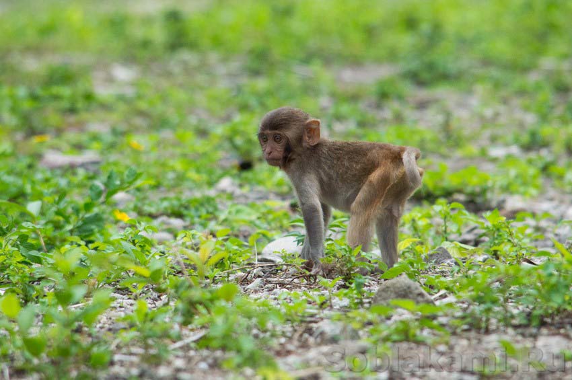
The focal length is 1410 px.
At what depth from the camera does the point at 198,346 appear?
801 cm

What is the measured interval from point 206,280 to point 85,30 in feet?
80.6

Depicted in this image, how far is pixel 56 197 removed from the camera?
14.9 m

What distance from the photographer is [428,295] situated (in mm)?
9078

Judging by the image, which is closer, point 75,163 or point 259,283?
point 259,283

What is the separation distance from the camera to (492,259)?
10.5 metres

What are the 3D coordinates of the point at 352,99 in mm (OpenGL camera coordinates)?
(1240, 1670, -26141)

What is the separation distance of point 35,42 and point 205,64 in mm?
4278

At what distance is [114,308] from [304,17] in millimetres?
26425

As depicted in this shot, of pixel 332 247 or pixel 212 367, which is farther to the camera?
pixel 332 247

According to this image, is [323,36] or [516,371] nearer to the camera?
[516,371]

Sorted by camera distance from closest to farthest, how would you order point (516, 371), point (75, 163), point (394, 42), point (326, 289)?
1. point (516, 371)
2. point (326, 289)
3. point (75, 163)
4. point (394, 42)

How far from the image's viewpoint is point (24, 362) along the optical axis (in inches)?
298

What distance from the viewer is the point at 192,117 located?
78.6 feet

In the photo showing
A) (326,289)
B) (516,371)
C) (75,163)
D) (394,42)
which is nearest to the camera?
(516,371)

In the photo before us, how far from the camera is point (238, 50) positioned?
106 ft

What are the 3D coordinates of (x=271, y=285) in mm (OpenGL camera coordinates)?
(-111, -735, -10859)

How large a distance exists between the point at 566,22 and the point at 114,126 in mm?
14087

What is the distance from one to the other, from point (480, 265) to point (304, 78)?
18.2m

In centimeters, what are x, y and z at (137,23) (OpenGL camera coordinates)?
(-381, 427, -3625)

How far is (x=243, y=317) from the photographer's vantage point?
27.6 feet

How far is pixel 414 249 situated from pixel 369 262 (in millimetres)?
489

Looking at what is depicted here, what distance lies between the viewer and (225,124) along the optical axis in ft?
74.8
